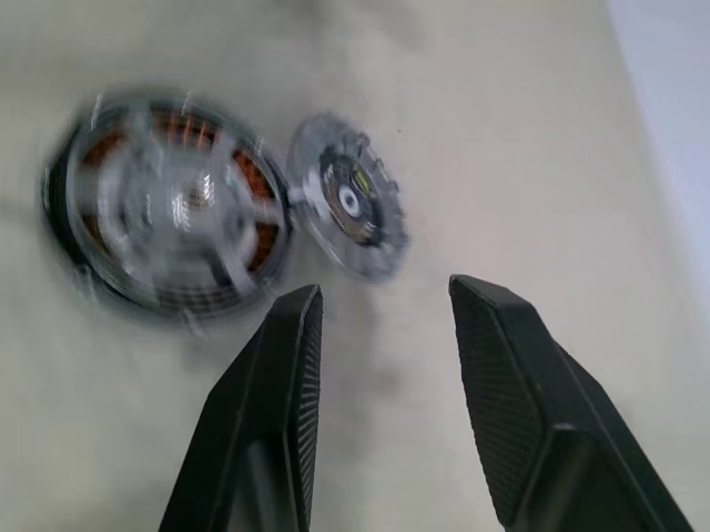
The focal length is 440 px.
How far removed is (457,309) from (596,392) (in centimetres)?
3.7

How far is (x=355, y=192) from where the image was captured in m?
0.23

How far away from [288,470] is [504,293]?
5.0 cm

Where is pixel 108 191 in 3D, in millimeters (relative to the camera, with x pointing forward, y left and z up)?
(158, 89, 27)

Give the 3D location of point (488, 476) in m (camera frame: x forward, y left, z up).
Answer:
(0.076, -0.024, -0.037)

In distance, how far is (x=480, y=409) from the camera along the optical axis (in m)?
0.08

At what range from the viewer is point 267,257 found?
0.18m

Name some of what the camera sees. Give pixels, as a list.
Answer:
- housing (166, 211)

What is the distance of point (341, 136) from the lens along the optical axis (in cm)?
23.7

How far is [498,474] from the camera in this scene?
7.2cm

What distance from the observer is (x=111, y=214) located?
156 millimetres

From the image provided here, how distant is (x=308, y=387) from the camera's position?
72 mm

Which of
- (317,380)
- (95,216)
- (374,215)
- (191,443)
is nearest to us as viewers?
(191,443)

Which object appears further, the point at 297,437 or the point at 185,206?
the point at 185,206

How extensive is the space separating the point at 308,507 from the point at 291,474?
1.6 cm

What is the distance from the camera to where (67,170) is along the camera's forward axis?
14.9cm

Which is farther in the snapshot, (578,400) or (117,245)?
(117,245)
